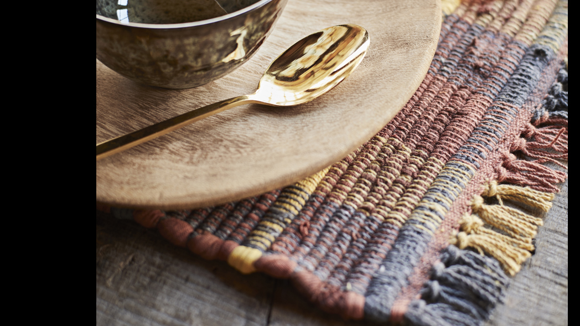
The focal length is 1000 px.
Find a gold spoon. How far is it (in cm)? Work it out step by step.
Position in the image: (276, 82)
Endpoints: (97, 158), (368, 42)
Apparent size = √((368 - 97)² + (158 - 42)²) = 295 px
Actual size ≈ 14.8 cm
Depth = focal length × actual size / apparent size = 1000 × 14.8 / 295 = 50.2 cm
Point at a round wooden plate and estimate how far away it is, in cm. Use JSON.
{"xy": [293, 134], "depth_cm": 47.4}
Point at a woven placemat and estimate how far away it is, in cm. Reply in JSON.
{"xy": [455, 125], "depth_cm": 52.2}
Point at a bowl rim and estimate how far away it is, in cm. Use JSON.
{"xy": [249, 8], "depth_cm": 46.0}
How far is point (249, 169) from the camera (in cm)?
45.5
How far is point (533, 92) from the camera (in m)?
0.545
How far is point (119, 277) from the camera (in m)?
0.456
